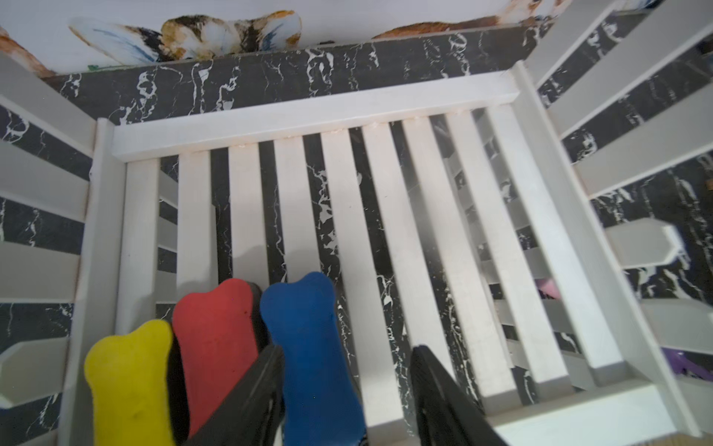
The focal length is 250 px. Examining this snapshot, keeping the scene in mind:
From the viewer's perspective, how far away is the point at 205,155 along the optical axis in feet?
0.537

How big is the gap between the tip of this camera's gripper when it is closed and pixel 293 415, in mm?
36

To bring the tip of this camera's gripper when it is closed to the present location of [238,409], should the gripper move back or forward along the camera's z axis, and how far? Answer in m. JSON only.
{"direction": "back", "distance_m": 0.029}

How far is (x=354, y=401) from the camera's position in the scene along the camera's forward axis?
107mm

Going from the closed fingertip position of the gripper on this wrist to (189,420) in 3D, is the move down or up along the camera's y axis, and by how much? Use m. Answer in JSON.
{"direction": "down", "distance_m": 0.031}

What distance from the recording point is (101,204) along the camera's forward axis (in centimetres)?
14.1

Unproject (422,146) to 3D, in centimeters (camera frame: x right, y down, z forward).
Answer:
(5.0, -4.6, 17.0)

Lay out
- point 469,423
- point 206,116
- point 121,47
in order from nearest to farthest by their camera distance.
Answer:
point 469,423
point 206,116
point 121,47

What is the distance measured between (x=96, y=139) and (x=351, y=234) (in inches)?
6.40

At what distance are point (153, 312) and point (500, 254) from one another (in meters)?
0.202

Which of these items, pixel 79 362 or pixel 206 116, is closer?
pixel 79 362

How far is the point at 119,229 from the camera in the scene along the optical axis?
0.491ft

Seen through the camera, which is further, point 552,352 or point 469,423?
point 552,352

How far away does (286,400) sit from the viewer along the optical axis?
10.5 centimetres

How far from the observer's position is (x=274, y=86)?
34.0cm

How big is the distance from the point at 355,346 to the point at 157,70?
426 millimetres

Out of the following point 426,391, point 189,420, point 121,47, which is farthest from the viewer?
point 121,47

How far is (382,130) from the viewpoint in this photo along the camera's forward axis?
0.566 ft

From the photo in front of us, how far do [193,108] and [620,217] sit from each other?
0.549 metres

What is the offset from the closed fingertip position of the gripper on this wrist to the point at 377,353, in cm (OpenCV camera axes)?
(1.5, 1.6, 3.6)

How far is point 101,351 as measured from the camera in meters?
0.113

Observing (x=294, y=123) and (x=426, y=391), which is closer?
(x=426, y=391)

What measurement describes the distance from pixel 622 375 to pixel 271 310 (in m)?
0.184

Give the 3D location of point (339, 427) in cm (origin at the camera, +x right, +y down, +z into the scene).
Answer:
(-0.4, 8.2, 10.3)

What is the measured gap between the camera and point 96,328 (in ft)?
0.415

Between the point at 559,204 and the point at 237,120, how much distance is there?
211 millimetres

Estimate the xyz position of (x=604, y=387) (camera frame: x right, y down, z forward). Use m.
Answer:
(0.132, 0.082, 0.129)
